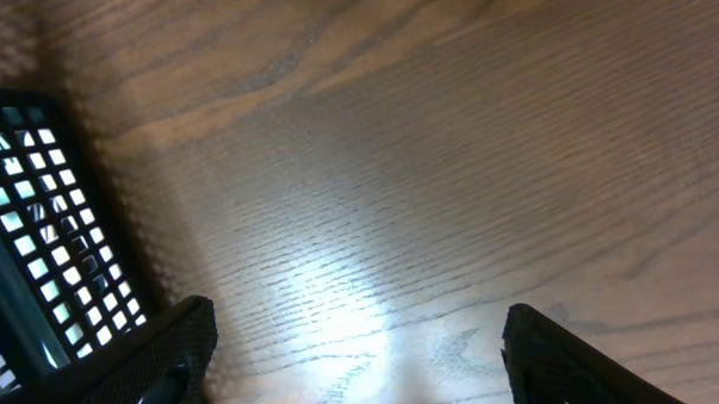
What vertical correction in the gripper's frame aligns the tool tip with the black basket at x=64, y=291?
down by 5.4 cm
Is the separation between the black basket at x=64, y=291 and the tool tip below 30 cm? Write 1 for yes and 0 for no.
1
